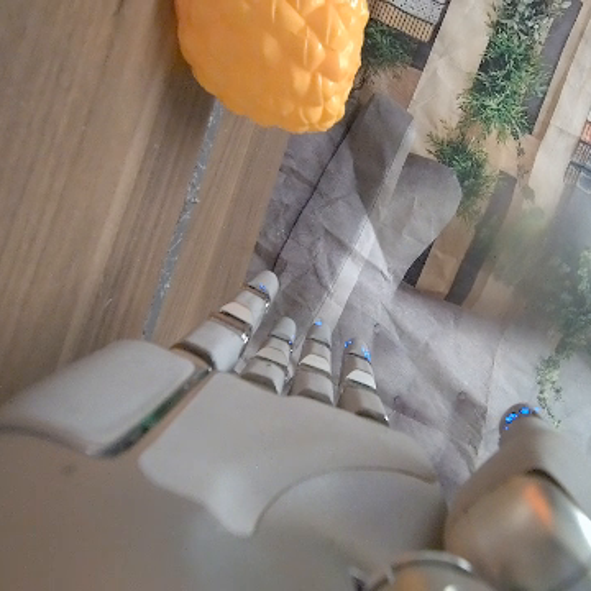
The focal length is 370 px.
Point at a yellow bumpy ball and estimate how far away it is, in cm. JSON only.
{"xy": [270, 50], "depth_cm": 16.9}
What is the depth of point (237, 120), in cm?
30.8
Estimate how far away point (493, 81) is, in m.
0.533
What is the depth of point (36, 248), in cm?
14.4
